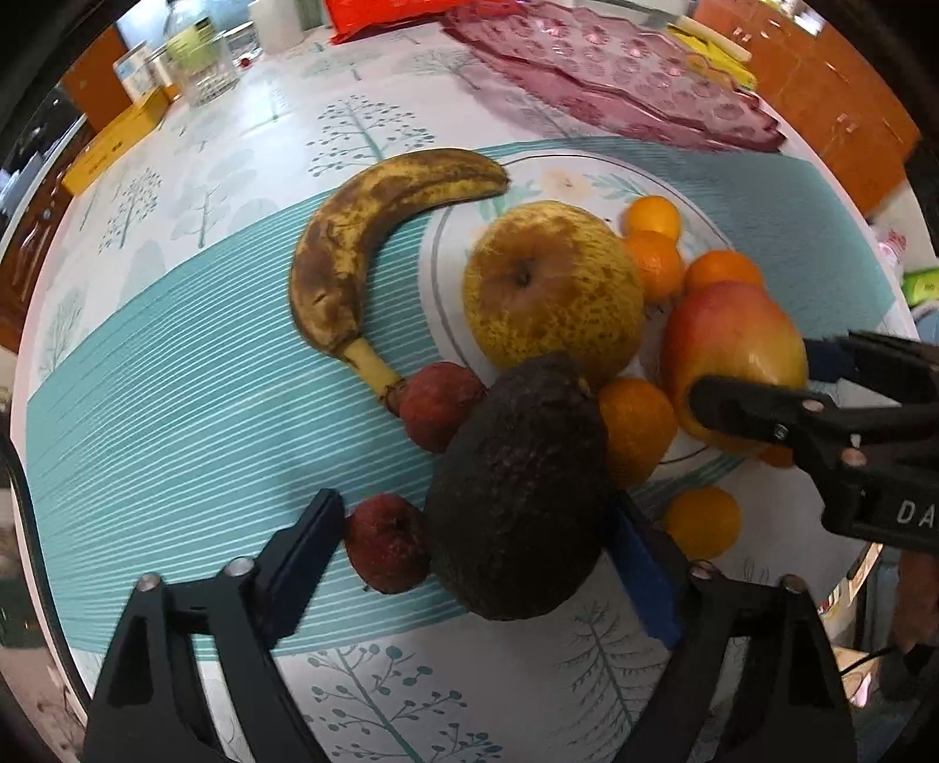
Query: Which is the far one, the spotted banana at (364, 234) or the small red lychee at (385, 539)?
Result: The spotted banana.
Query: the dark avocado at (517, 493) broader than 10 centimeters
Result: No.
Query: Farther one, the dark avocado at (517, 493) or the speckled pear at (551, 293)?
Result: The speckled pear.
